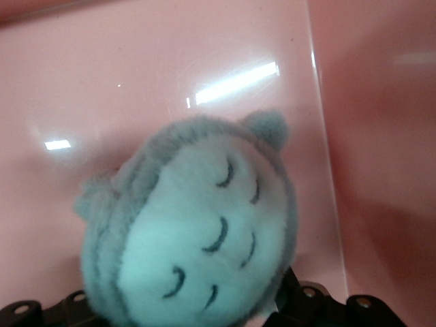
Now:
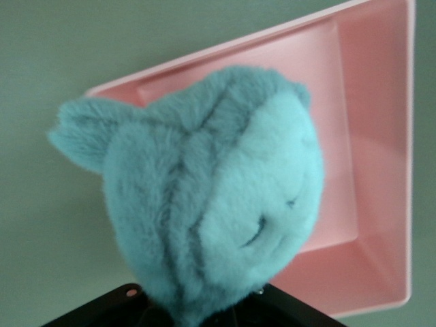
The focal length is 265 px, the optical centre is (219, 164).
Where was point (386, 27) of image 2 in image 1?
out of view
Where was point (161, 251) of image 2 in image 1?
moved
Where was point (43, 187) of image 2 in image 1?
out of view
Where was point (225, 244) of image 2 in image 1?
moved
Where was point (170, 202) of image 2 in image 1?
moved
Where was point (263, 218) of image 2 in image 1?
moved
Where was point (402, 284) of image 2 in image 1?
out of view
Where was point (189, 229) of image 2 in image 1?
moved
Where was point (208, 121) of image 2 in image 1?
moved
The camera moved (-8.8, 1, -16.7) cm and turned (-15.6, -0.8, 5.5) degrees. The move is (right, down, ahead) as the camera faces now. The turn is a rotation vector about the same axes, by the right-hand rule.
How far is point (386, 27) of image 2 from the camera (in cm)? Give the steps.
In image 1: out of view, so can't triangulate
Depth by eye ≈ 19.9 cm
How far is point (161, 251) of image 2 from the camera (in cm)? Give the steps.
In image 1: it moved, so can't triangulate
Depth by eye ≈ 6.1 cm
